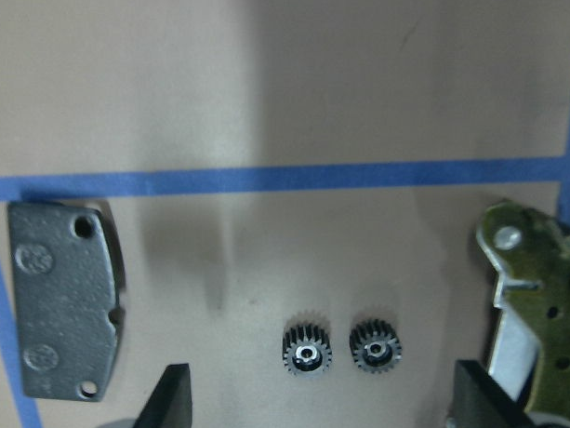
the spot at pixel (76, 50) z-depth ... 156 millimeters
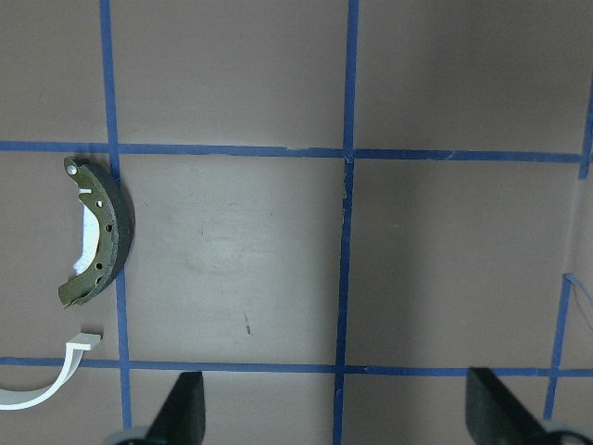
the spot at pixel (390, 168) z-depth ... 439 millimeters
